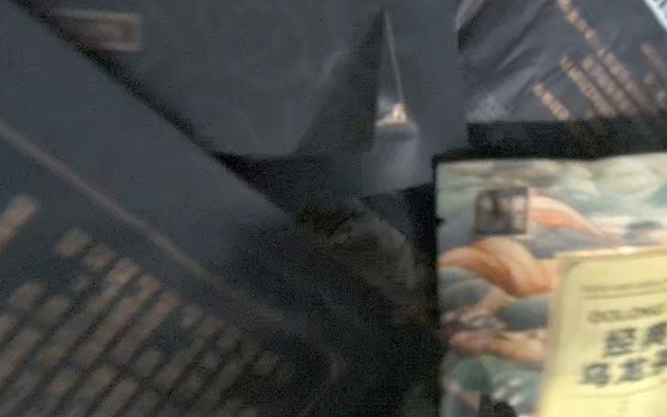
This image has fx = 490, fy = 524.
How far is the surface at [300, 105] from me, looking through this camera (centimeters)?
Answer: about 6.9 cm
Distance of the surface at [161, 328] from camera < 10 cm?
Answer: yes
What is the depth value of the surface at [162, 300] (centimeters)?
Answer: about 7.0 cm
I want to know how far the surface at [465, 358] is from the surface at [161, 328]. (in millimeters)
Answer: about 48 mm
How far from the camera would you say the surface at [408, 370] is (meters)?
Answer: about 0.081 m
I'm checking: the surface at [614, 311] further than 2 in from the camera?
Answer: yes
